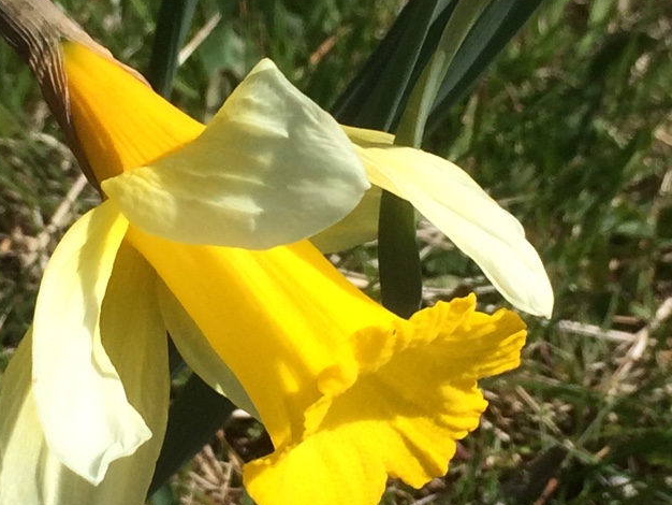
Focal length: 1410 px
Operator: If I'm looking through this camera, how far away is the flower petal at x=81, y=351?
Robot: 13.1 cm.
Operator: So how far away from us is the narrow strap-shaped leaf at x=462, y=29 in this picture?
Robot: 12.8 cm.
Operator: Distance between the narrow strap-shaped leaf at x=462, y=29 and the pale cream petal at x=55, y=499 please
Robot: 5.9 cm.
